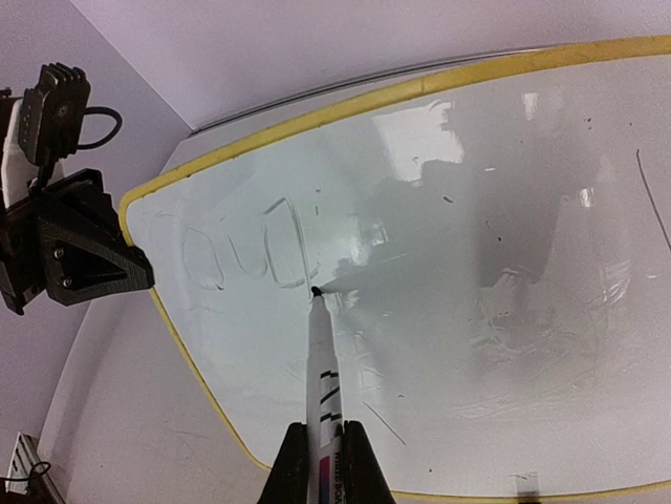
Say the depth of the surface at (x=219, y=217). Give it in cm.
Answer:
14.5 centimeters.
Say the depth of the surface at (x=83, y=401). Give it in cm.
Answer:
42.9 centimeters.
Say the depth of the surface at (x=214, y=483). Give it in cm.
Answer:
26.8 centimeters.
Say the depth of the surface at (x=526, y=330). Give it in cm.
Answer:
11.2 centimeters.
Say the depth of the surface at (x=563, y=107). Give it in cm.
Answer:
7.9 centimeters.
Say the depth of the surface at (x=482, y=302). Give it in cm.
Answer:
11.4 centimeters.
